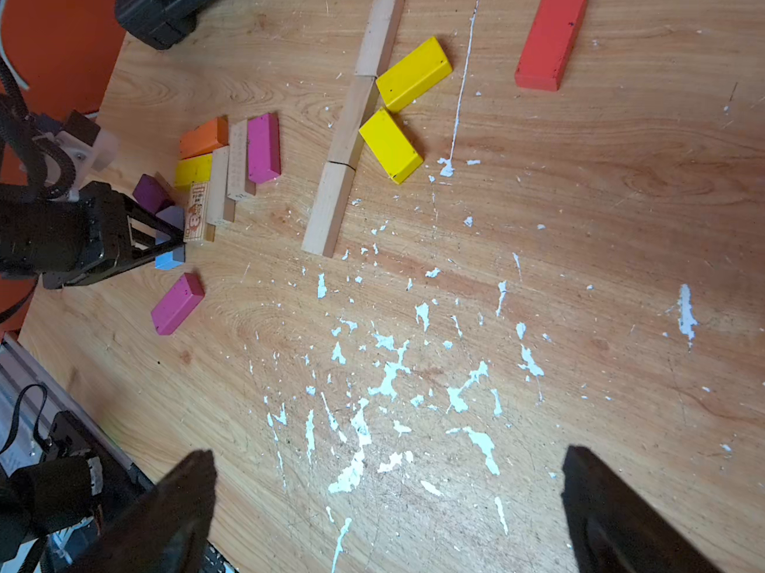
Compared with the fingertips, the blue block near (170, 259) sits off to the side by 10 inches to the left.
Relative to where the jaws point in the wrist view, the red block near (559, 16) is 4 inches up.
The side-to-side move that centers the gripper on the magenta block near (182, 298) is 8 inches to the left.
